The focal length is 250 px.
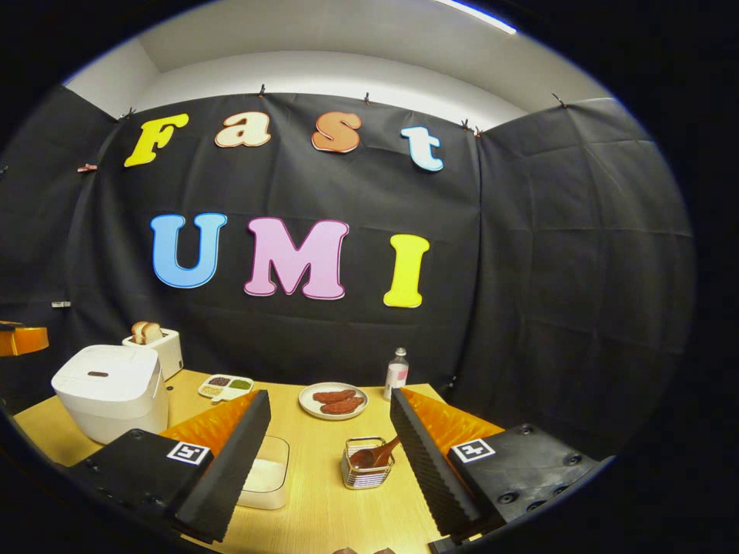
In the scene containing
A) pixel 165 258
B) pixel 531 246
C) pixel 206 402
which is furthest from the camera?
pixel 531 246

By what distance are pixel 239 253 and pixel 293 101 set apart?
830 mm

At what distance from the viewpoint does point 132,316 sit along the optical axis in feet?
2.013

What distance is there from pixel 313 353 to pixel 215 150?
0.995m

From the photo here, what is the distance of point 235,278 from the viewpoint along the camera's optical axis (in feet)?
2.542

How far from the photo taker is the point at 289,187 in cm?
81.5

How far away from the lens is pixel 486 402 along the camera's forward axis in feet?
2.807

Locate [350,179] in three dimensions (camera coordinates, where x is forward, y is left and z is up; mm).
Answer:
(897, 62, 430)

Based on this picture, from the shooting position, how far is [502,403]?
0.789 metres

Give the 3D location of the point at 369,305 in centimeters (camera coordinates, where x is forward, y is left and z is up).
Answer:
(91.2, -0.3, -12.1)

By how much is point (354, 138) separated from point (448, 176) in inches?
18.45

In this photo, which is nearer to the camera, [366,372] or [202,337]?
[202,337]

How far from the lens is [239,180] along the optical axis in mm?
768

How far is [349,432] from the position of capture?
49.1cm

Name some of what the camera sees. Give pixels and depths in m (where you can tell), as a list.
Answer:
- divided tray (226, 386): 0.600 m
- wooden table (329, 500)
- small bottle (397, 372): 0.672 m
- wire chopstick holder (366, 480)
- rice cooker (112, 388)

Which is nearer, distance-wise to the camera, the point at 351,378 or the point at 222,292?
the point at 222,292

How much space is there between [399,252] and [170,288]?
889mm

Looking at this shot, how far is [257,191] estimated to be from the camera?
79.1 cm
